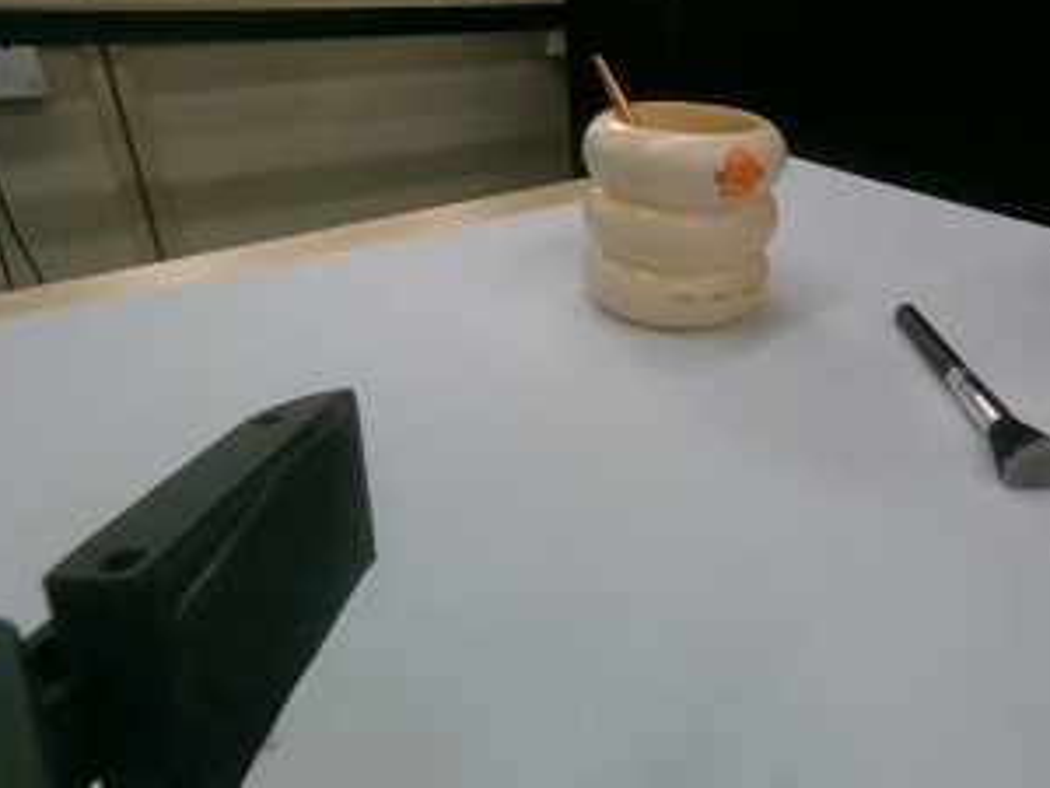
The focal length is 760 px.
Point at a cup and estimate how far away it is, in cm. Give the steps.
Position in the image: (687, 166)
Edges: (586, 215), (775, 215)
Span in pixels = 775 − 586 = 189 px
True span ≈ 9.4 cm
Depth = focal length × true span / span in pixels = 760 × 9.4 / 189 = 37.8 cm
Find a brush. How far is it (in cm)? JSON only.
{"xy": [1034, 460], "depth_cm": 28.6}
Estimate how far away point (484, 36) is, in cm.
169.0
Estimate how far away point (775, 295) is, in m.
0.44
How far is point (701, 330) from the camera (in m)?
0.39
